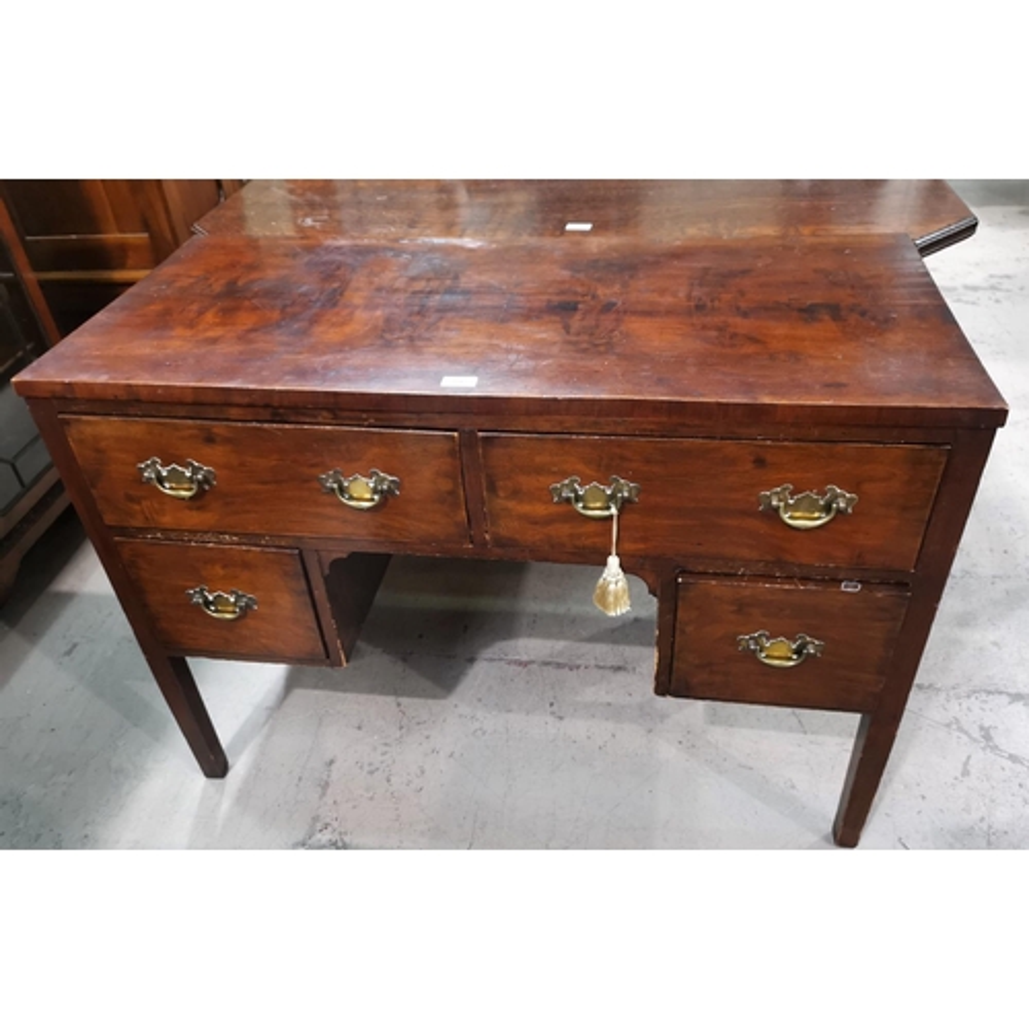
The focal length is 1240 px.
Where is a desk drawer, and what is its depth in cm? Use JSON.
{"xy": [713, 497], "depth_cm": 144.9}
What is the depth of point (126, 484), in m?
1.57
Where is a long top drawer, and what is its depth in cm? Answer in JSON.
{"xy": [272, 480], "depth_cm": 153.2}
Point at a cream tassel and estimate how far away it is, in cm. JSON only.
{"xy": [612, 583], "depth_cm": 150.6}
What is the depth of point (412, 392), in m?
1.42
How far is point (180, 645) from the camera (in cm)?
177.0
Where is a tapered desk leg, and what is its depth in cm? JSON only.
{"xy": [124, 591], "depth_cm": 170.3}
